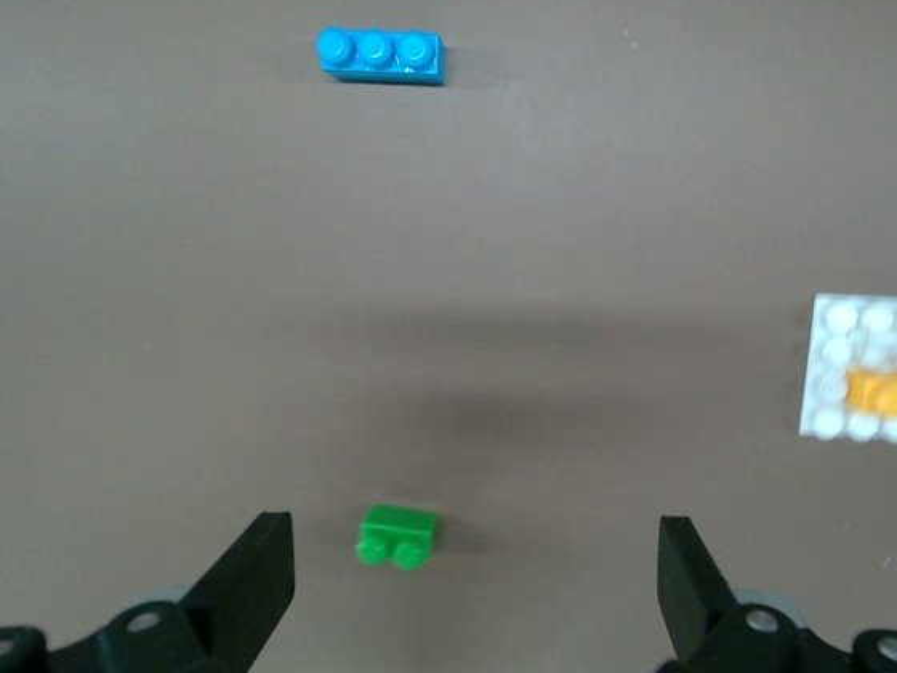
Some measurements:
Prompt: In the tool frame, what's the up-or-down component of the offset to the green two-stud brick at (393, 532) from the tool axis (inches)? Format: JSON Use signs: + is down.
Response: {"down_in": 7.1}

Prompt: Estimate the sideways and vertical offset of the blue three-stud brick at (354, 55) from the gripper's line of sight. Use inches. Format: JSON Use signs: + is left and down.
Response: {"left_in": 4.7, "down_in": -8.7}

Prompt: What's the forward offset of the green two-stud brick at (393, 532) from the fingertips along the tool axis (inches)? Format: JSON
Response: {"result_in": 14.5}

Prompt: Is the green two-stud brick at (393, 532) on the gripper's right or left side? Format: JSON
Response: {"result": "left"}

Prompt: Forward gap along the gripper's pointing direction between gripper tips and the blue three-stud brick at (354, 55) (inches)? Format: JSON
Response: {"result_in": 13.5}

